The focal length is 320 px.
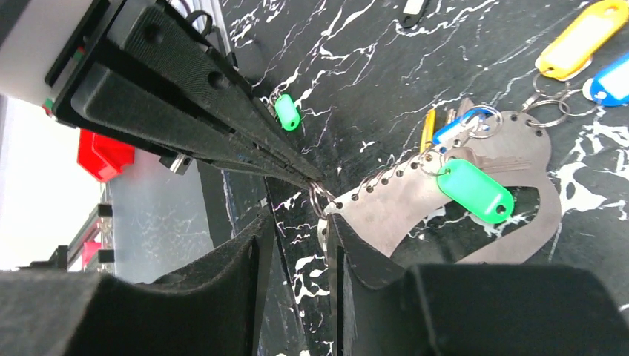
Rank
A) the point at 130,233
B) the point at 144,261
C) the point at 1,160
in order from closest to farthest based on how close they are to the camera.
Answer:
the point at 144,261, the point at 130,233, the point at 1,160

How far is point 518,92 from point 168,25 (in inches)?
8.18

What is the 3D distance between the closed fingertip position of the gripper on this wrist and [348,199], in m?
0.047

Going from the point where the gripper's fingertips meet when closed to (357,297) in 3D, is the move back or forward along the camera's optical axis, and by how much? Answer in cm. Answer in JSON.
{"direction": "back", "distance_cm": 8.6}

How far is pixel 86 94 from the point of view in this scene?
0.126 m

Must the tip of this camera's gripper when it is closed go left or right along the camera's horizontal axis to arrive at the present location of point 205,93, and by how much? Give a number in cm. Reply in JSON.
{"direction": "left", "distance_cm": 4.4}

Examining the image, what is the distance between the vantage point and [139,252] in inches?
23.56

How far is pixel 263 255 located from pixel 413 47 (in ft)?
0.721

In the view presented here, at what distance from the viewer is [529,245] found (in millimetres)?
190

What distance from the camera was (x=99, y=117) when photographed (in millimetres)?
130

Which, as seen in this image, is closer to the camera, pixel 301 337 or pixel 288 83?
pixel 301 337

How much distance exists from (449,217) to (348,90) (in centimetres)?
15.0

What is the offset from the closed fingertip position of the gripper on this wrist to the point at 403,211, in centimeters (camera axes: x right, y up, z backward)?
(5.8, 0.0, -3.4)

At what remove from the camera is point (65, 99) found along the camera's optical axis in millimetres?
127

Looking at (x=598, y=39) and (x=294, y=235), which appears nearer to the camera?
(x=598, y=39)

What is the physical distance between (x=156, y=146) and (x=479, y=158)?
194 millimetres

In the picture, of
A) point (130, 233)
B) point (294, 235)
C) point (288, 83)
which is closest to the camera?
point (294, 235)

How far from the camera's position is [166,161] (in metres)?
0.209

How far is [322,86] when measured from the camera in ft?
1.076

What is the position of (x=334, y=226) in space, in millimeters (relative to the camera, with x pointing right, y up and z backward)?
(7, -17, -123)

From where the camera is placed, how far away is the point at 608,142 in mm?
175

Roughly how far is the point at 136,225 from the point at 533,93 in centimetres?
65.9

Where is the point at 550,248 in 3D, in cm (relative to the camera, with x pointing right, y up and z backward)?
(13.7, -3.9, -18.6)

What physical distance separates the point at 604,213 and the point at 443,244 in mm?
90

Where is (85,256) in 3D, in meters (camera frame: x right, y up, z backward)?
(-0.557, -0.184, -0.773)

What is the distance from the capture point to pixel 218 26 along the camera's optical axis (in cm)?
49.8
